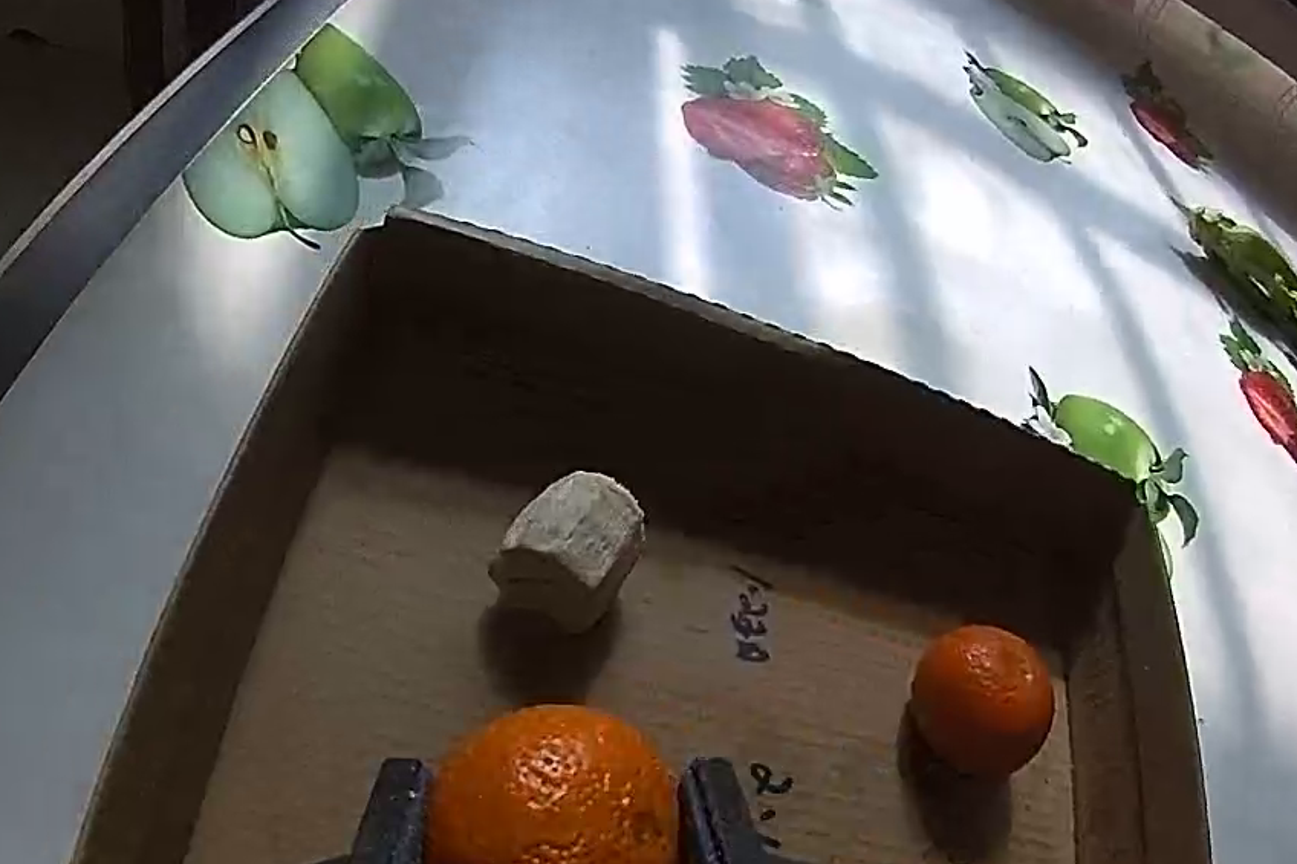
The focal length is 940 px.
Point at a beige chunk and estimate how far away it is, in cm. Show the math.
Location: (569, 548)
Edge pixels: (535, 617), (606, 476)
Apparent span = √((606 - 535)² + (617 - 476)²) = 158 px
Physical span ≈ 3.0 cm
Depth = focal length × physical span / apparent span = 940 × 3.0 / 158 = 17.8 cm
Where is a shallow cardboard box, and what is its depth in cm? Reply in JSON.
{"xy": [1152, 672], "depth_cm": 19.2}
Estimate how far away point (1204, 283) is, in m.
0.37
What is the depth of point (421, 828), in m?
0.11
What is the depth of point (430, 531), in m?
0.20
